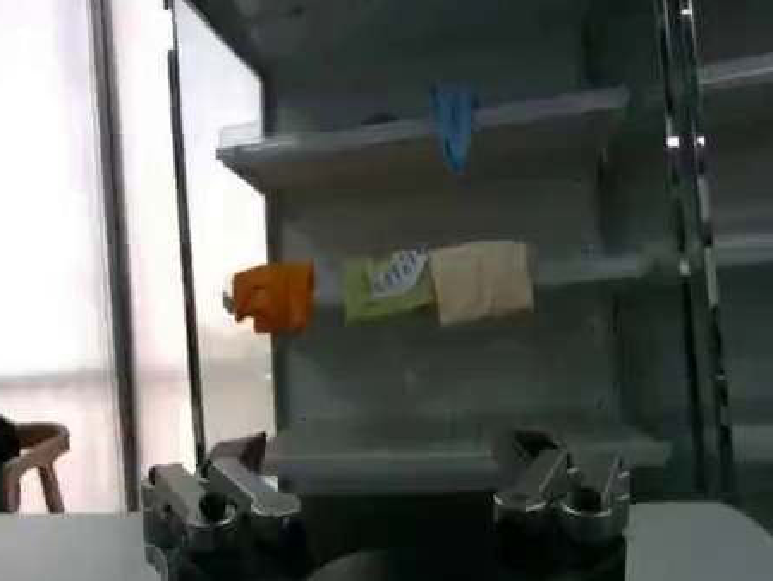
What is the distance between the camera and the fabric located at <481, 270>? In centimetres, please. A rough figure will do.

That's 115cm.

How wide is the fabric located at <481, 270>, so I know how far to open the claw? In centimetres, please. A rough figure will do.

I'd estimate 19cm.

